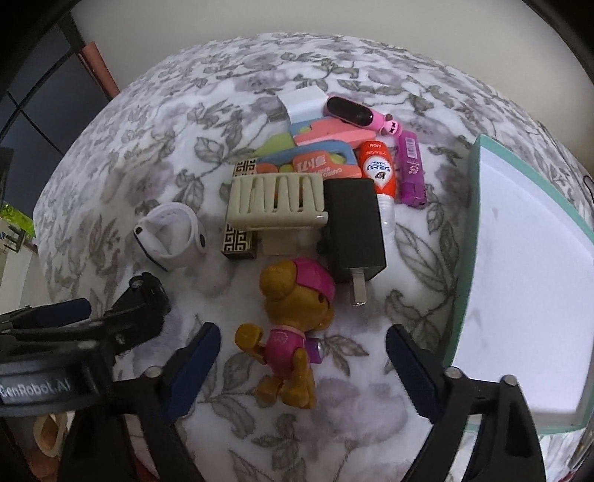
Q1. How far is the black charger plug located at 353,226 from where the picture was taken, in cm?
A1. around 11.1 cm

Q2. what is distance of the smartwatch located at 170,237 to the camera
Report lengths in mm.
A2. around 166 mm

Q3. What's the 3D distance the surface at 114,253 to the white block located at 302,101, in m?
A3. around 0.229 m

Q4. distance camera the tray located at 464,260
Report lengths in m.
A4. around 0.123 m

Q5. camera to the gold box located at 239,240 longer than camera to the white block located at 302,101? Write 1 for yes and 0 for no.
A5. 0

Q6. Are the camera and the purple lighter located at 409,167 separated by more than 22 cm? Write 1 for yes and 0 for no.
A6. 0

